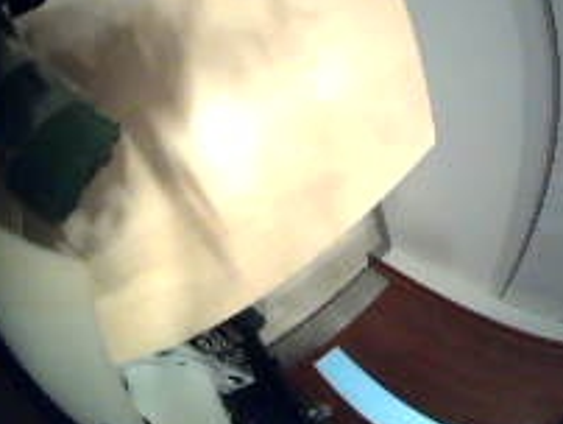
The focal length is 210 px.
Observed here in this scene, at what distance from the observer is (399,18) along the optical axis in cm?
10.0

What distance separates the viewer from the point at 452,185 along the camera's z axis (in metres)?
0.65

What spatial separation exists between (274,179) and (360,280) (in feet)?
5.14

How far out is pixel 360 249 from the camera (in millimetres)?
1400

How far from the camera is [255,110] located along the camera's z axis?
96 mm

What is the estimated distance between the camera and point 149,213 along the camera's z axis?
98 mm

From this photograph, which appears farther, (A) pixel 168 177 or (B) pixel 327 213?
(B) pixel 327 213

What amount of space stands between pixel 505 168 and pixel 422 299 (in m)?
0.98

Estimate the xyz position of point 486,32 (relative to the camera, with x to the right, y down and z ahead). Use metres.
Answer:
(0.498, -0.379, 0.214)

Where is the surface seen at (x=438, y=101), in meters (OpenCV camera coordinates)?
(0.502, -0.311, 0.479)

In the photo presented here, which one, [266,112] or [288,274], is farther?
[288,274]

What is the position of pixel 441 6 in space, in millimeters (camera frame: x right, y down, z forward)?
(416, -492, 253)

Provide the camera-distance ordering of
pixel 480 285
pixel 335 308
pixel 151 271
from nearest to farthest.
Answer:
1. pixel 151 271
2. pixel 480 285
3. pixel 335 308

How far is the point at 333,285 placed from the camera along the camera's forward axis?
1432mm

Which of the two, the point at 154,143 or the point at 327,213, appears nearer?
the point at 154,143

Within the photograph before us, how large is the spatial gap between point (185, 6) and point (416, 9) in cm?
66.9

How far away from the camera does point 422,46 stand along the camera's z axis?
388 mm

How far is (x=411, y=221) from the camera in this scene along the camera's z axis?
1045 mm

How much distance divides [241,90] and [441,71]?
2.173 ft

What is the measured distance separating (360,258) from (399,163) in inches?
55.36

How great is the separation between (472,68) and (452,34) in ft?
0.36

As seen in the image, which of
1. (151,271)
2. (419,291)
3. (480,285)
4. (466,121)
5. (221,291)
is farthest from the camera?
(419,291)

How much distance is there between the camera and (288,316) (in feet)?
4.48
